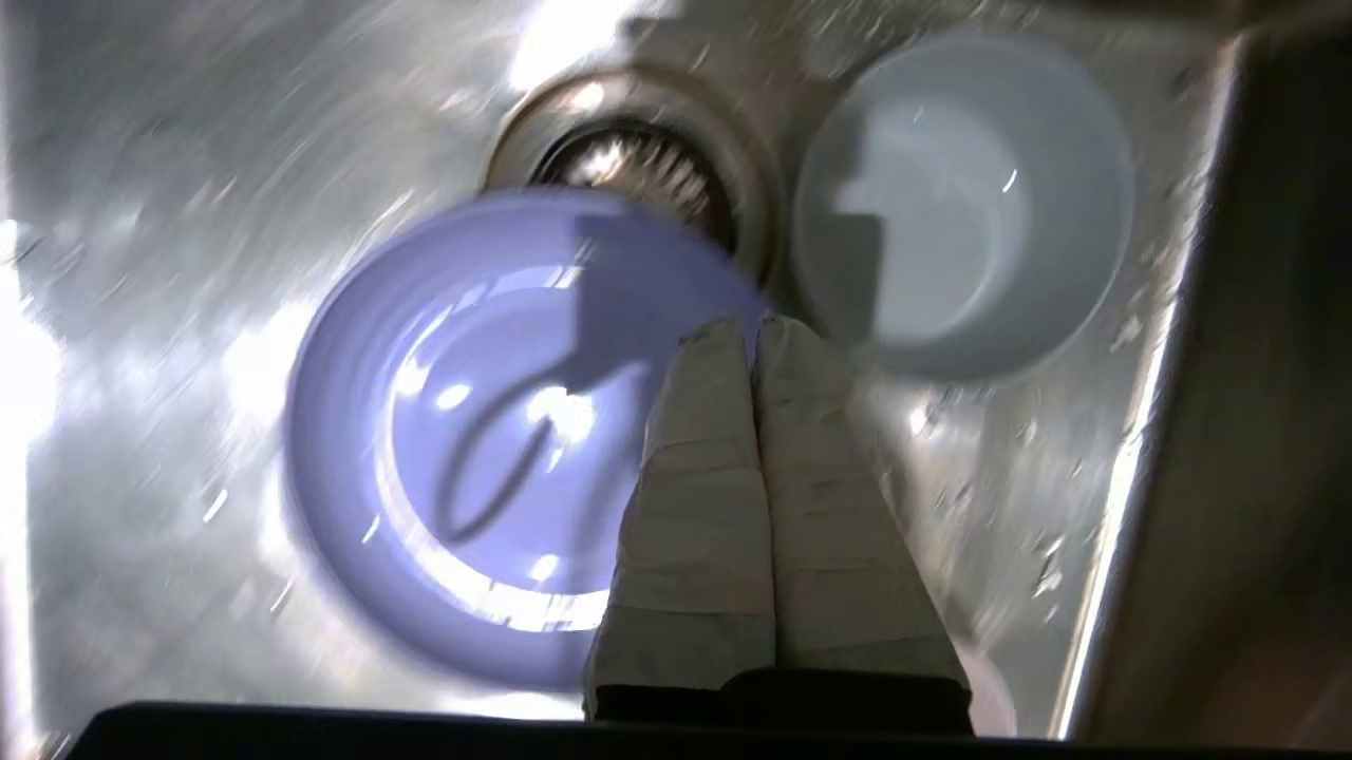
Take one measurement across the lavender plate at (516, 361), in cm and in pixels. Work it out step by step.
Actual span ≈ 18.8 cm
Endpoints: (383, 628), (600, 193)
Apparent span = √((600 - 383)² + (628 - 193)²) = 486 px
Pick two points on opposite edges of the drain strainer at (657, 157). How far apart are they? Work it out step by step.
Actual span ≈ 10.5 cm
Endpoints: (518, 110), (780, 200)
Apparent span = √((780 - 518)² + (200 - 110)²) = 277 px
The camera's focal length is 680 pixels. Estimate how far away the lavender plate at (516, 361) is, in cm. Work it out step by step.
Depth = focal length · actual span / apparent span = 680 · 18.8 / 486 = 26.3 cm
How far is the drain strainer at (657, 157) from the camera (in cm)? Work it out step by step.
Depth = focal length · actual span / apparent span = 680 · 10.5 / 277 = 25.8 cm
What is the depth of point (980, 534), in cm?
28.8
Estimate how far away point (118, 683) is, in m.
0.274
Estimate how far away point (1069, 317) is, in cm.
25.3
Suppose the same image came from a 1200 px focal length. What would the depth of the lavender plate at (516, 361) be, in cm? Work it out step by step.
Depth = focal length · actual span / apparent span = 1200 · 18.8 / 486 = 46.4 cm
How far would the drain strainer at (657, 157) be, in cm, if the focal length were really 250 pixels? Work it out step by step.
Depth = focal length · actual span / apparent span = 250 · 10.5 / 277 = 9.5 cm
